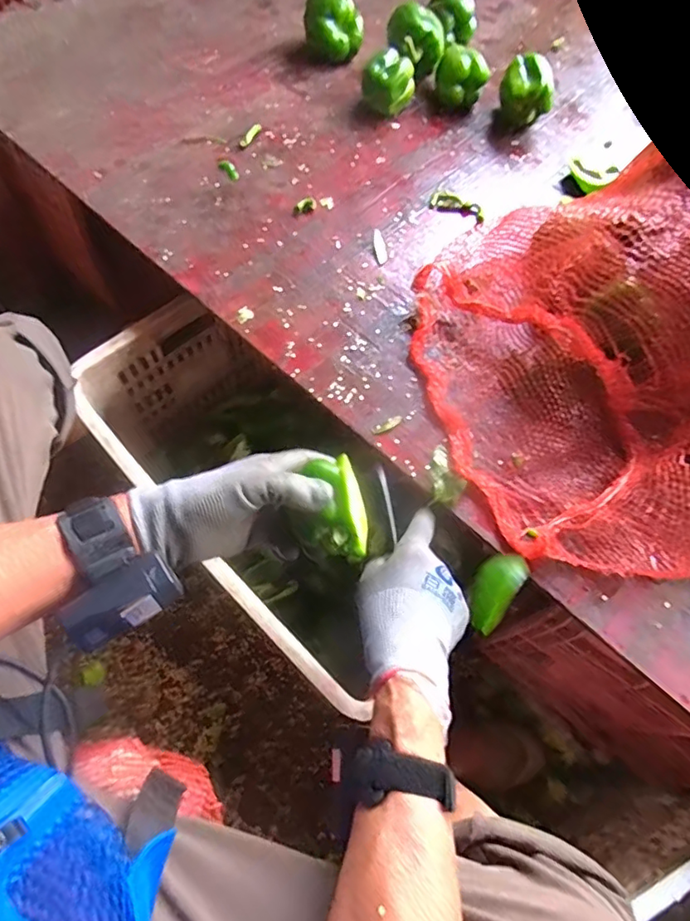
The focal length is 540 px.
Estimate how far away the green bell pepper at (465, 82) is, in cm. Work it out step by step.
Opposite edges: (474, 48), (445, 109)
Real size ≈ 9.5 cm
Apparent size = sqrt((474 - 445)^2 + (109 - 48)^2) = 68 px
Distance = focal length * real size / apparent size = 540 * 9.5 / 68 = 75.4 cm
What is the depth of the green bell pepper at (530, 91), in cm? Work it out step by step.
Opposite edges: (526, 52), (526, 127)
Real size ≈ 10.3 cm
Apparent size = 127 - 52 = 75 px
Distance = focal length * real size / apparent size = 540 * 10.3 / 75 = 74.2 cm
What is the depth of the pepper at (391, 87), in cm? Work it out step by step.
Opposite edges: (388, 47), (388, 118)
Real size ≈ 9.8 cm
Apparent size = 118 - 47 = 71 px
Distance = focal length * real size / apparent size = 540 * 9.8 / 71 = 74.5 cm
